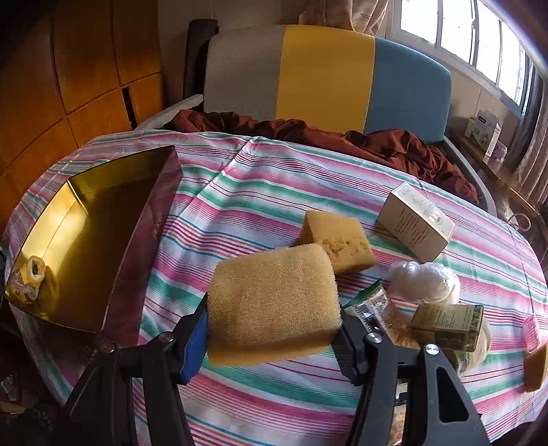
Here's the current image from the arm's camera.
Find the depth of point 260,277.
The depth is 4.2 in.
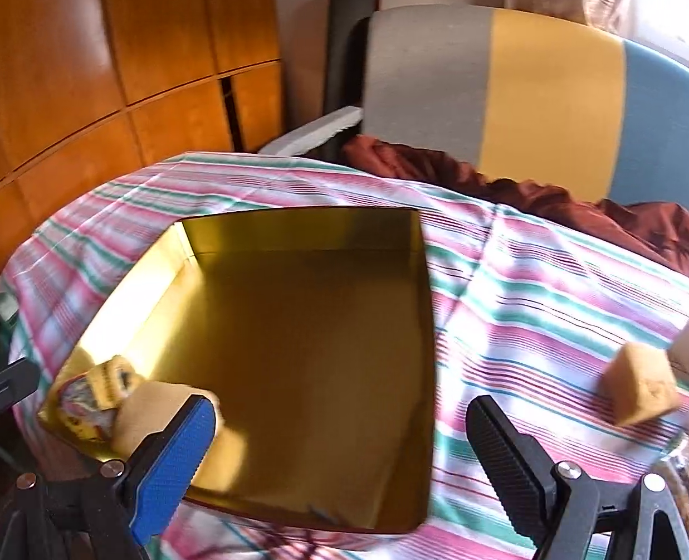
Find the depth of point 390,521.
The depth is 6.4 in.
